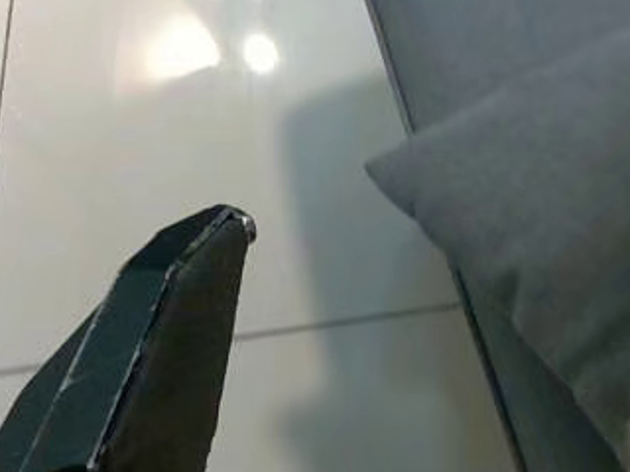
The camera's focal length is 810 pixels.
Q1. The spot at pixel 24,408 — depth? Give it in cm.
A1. It's about 8.0 centimetres away.

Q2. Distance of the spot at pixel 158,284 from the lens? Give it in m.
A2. Estimated at 0.089 metres.

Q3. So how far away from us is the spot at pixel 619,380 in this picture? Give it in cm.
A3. The spot at pixel 619,380 sits about 29.0 centimetres away.

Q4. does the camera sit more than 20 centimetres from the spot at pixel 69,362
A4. no

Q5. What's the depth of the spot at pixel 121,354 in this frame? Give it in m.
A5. The camera is 0.081 metres from the spot at pixel 121,354.

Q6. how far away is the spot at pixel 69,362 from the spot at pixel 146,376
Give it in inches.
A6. approx 0.3 inches

